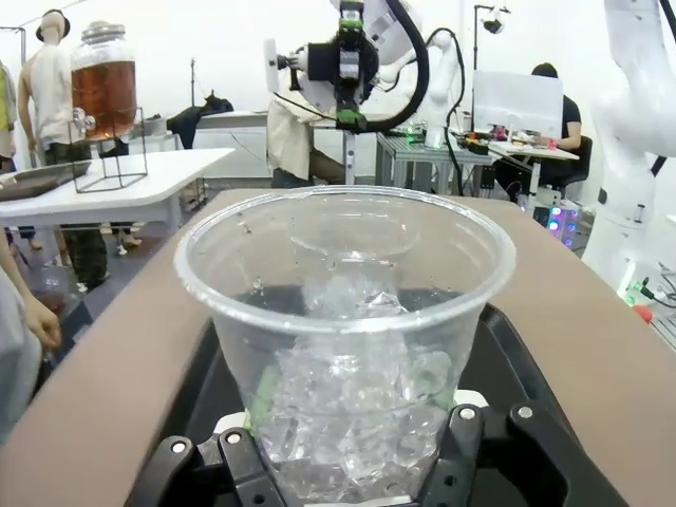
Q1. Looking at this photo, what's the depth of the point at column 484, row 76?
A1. The point at column 484, row 76 sits about 210.4cm away.

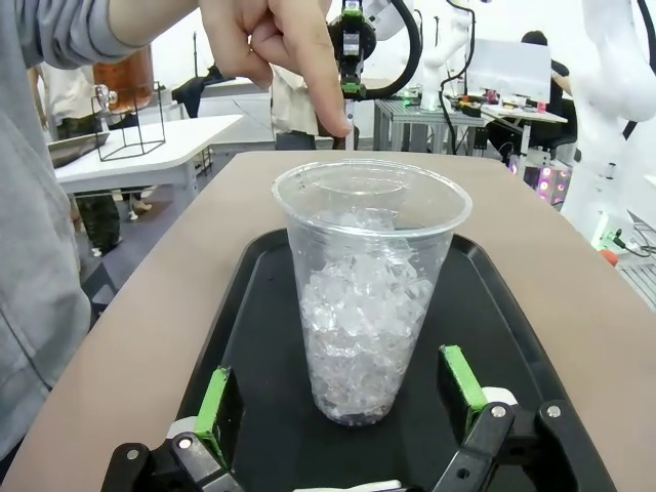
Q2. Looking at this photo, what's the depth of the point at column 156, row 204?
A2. The point at column 156, row 204 sits about 281.5cm away.

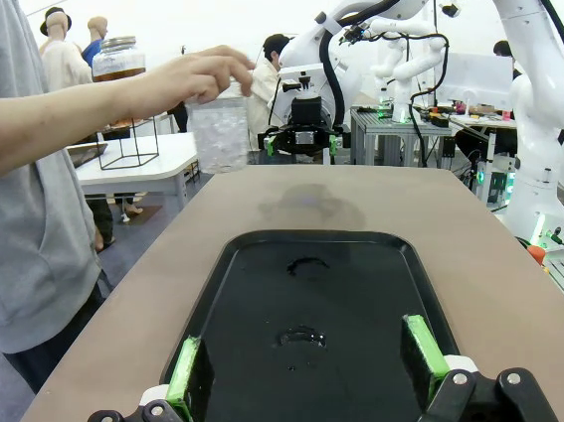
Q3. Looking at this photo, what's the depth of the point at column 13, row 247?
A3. The point at column 13, row 247 sits about 39.6cm away.

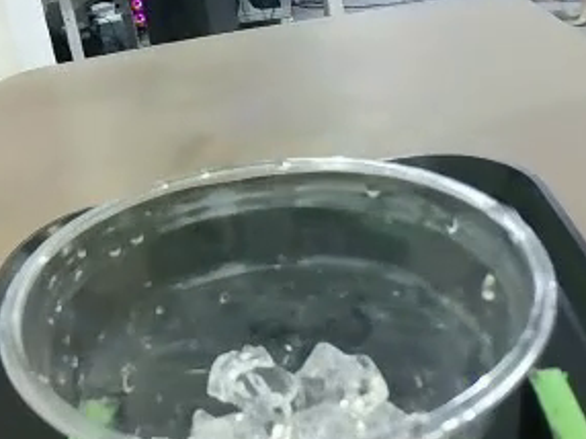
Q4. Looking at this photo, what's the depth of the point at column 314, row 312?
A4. The point at column 314, row 312 sits about 14.8cm away.

